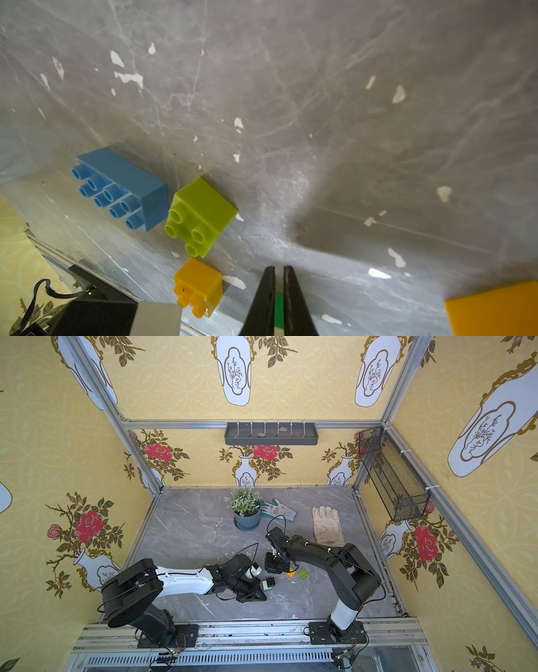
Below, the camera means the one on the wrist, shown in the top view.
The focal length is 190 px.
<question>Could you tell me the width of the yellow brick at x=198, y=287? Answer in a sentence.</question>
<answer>From the image, the width of the yellow brick at x=198, y=287 is estimated at 1.7 in.</answer>
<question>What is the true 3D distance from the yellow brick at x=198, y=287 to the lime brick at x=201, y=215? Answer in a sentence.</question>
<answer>The 3D distance between the yellow brick at x=198, y=287 and the lime brick at x=201, y=215 comes to 3.0 in.</answer>
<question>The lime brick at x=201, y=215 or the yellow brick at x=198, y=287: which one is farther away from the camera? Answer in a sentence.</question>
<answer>Ranking the lime brick at x=201, y=215 and the yellow brick at x=198, y=287 by depth, the farther comes out as the yellow brick.</answer>
